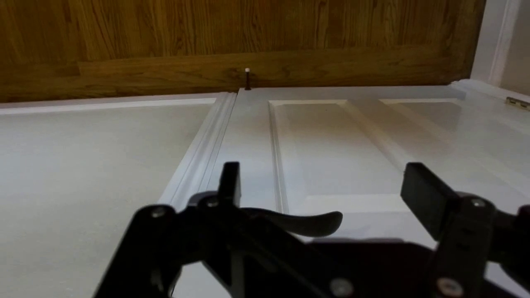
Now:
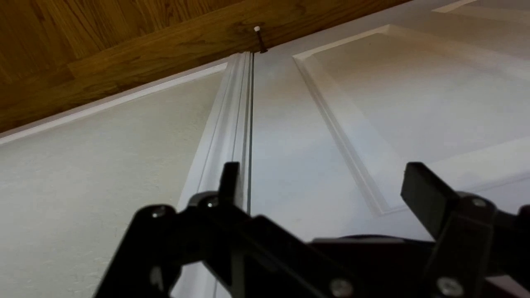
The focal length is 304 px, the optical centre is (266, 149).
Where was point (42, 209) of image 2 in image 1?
[47, 179]
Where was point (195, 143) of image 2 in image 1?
[178, 158]
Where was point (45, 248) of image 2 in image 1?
[54, 207]
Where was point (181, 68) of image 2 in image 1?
[176, 91]
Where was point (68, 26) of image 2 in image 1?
[90, 33]
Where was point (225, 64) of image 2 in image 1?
[214, 99]
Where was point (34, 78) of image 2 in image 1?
[43, 65]
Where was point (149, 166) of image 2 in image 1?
[139, 167]
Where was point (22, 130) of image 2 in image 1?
[17, 107]
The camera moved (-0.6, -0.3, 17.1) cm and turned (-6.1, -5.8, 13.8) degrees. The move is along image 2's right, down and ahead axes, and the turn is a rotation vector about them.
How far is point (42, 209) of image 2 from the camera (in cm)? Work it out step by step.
In image 1: (47, 179)
Lens distortion: small
With the camera's turn undone = (47, 179) rotated by (6.1, 5.8, -13.8) degrees = (101, 190)
Parallax in x = 101 − 42 = 59 px
Pixels from centre = 101 − 266 = -165 px
Depth = (focal length × move right − pixels from centre × move ahead) / parallax = (304 × (-0.6) − (-165) × 17.1) / 59 = (-182.4 − (-2821.5)) / 59 = 2639.1 / 59 = 44.7 cm
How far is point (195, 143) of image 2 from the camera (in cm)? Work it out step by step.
In image 1: (178, 158)
Lens distortion: small
With the camera's turn undone = (178, 158) rotated by (6.1, 5.8, -13.8) degrees = (211, 143)
Parallax in x = 211 − 195 = 16 px
Pixels from centre = 211 − 266 = -55 px
Depth = (focal length × move right − pixels from centre × move ahead) / parallax = (304 × (-0.6) − (-55) × 17.1) / 16 = (-182.4 − (-940.5)) / 16 = 758.1 / 16 = 47.4 cm
